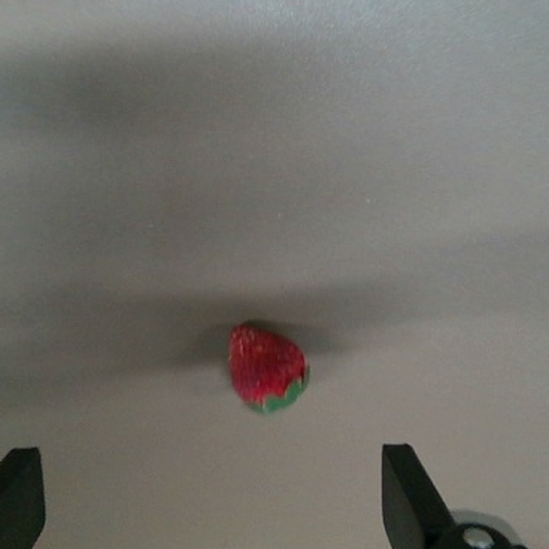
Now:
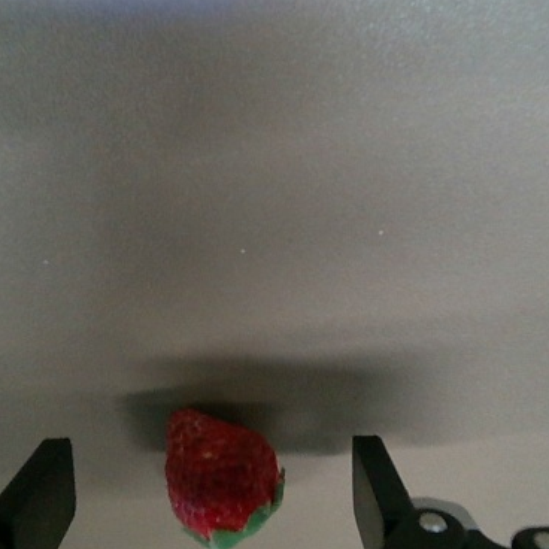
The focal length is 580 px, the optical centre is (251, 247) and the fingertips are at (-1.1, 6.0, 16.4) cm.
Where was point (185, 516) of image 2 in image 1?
[244, 389]
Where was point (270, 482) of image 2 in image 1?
[301, 369]
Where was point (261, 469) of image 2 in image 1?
[295, 361]
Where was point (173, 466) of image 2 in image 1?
[235, 360]
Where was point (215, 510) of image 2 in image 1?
[266, 383]
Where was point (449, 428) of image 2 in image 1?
[424, 329]
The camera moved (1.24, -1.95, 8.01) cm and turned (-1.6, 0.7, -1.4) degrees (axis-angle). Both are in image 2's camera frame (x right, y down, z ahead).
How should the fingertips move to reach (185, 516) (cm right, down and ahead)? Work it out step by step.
Match in image 1: (244, 389)
Lens distortion: small
Without the rotation = (244, 389) rotated by (1.6, -0.7, 1.4) degrees = (234, 372)
Disparity in y = 372 − 516 = -144 px
Pixels from centre = 372 − 247 = 125 px
Depth = (focal length × move down − pixels from centre × move ahead) ÷ disparity = (580 × (-1.95) − 125 × 8.01) ÷ (-144) = (-1131 − 1001.25) ÷ (-144) = -2132.25 ÷ (-144) = 14.8 cm
Right of the camera = (x − centre x) × depth ÷ focal length = (185 − 251) × 14.8 ÷ 580 = -1.7 cm
Down from the camera = (y − centre y) × depth ÷ focal length = (516 − 247) × 14.8 ÷ 580 = 6.9 cm
From the fingertips = (right, down, depth) − fingertips = (-1.7, 6.9, 14.8) − (-1.1, 6.0, 16.4) = (-0.6, 0.9, -1.6) cm
Between the fingers? yes
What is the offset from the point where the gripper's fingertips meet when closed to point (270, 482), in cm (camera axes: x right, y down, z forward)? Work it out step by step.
Match in image 1: (301, 369)
Lens distortion: small
Without the rotation = (301, 369) rotated by (1.6, -0.7, 1.4) degrees = (291, 353)
Disparity in y = 353 − 482 = -129 px
Pixels from centre = 353 − 247 = 106 px
Depth = (focal length × move down − pixels from centre × move ahead) ÷ disparity = (580 × (-1.95) − 106 × 8.01) ÷ (-129) = (-1131 − 849.06) ÷ (-129) = -1980.06 ÷ (-129) = 15.3 cm
Right of the camera = (x − centre x) × depth ÷ focal length = (270 − 251) × 15.3 ÷ 580 = 0.5 cm
Down from the camera = (y − centre y) × depth ÷ focal length = (482 − 247) × 15.3 ÷ 580 = 6.2 cm
From the fingertips = (right, down, depth) − fingertips = (0.5, 6.2, 15.3) − (-1.1, 6.0, 16.4) = (1.6, 0.2, -1.1) cm
Between the fingers? yes
